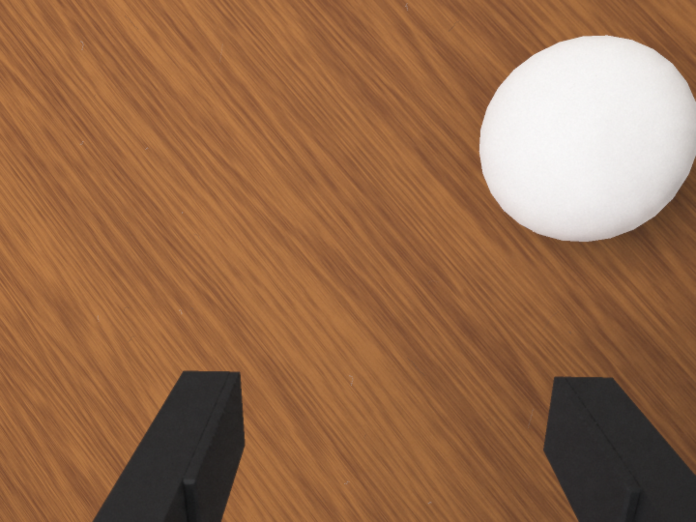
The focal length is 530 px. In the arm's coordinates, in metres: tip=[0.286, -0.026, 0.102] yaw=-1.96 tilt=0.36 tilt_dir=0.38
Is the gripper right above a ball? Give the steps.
Ball: pixel (589, 138)
Going straight down, the gripper lands at: (443, 319)
Gap right in the picture ≈ 0.044 m
Gap up in the picture ≈ 0.066 m
Picture right, in the arm's axes = (cos(yaw), sin(yaw)) = (cos(-1.96), sin(-1.96)) = (-0.379, -0.925)
Picture up, in the arm's axes = (-sin(yaw), cos(yaw)) = (0.925, -0.379)
Move = gap right · picture right + gap up · picture up = 0.044 · (-0.379, -0.925) + 0.066 · (0.925, -0.379) = (0.044, -0.066) m
New position = tip + move = (0.286, -0.026) + (0.044, -0.066) = (0.330, -0.092) m
Distance to move = √(0.044² + (-0.066)²) = 0.079 m
Lined up (within 0.02 m)? 0.079 ≥ 0.02, so no
